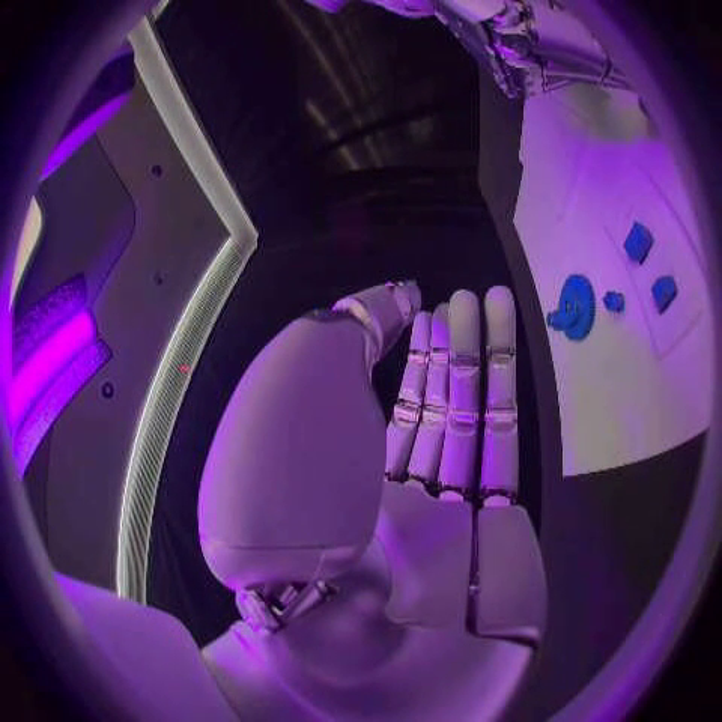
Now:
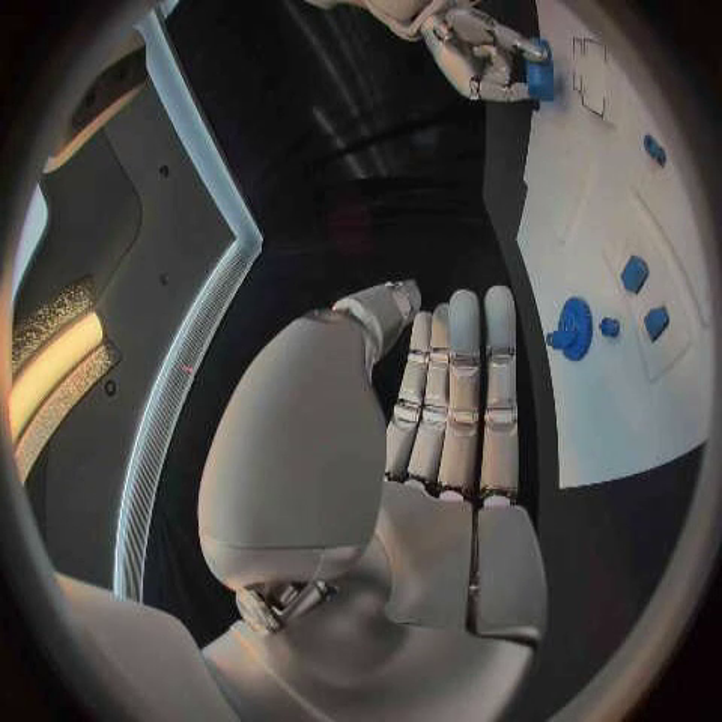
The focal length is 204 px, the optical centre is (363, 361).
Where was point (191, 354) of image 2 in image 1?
[188, 352]
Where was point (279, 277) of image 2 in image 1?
[275, 272]
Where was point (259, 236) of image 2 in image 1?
[254, 232]
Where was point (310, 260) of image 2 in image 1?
[306, 254]
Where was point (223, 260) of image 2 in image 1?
[219, 258]
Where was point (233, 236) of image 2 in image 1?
[228, 233]
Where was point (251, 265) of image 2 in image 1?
[247, 261]
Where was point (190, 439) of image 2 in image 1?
[189, 439]
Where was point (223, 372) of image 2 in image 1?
[220, 369]
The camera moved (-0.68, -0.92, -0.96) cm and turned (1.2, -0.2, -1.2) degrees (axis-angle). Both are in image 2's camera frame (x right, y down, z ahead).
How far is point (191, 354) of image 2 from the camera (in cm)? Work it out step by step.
Match in image 1: (188, 352)
Lens distortion: too large to triangulate
Depth by eye ≈ 105.2 cm
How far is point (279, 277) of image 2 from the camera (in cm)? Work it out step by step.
Match in image 1: (275, 272)
Lens distortion: too large to triangulate
Depth by eye ≈ 115.4 cm
